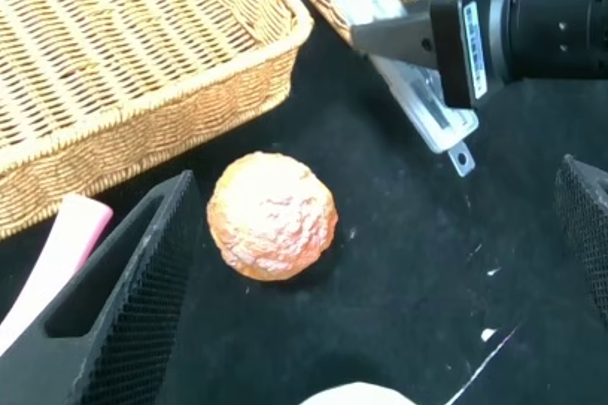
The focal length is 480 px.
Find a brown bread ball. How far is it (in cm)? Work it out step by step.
Pixel: (273, 213)
Edge pixels: (224, 171), (313, 261)
Span in pixels = sqrt((313 - 224)**2 + (261 - 171)**2) = 127 px
True span ~ 7.2 cm
Depth = focal length * true span / span in pixels = 480 * 7.2 / 127 = 27.2 cm
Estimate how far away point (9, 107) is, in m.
0.287
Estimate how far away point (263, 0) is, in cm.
32.7
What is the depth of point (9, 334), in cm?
19.6
